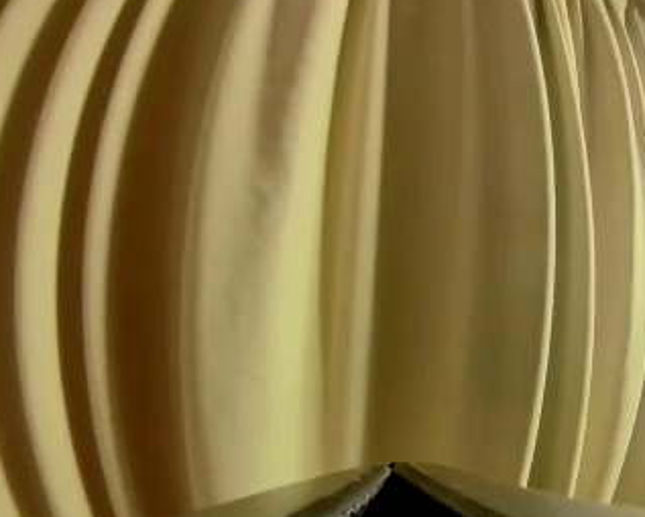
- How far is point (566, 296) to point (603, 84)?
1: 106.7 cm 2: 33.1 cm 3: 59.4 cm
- 3
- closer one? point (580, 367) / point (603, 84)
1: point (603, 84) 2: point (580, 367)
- 2
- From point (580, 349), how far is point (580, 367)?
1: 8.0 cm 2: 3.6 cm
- 2
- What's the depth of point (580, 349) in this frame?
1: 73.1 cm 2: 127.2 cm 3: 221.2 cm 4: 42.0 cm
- 4
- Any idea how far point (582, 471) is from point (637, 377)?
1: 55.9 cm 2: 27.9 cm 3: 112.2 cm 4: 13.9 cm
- 2
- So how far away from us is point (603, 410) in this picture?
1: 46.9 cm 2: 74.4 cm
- 1
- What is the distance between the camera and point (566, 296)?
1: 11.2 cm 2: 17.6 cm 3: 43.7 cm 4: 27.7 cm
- 3
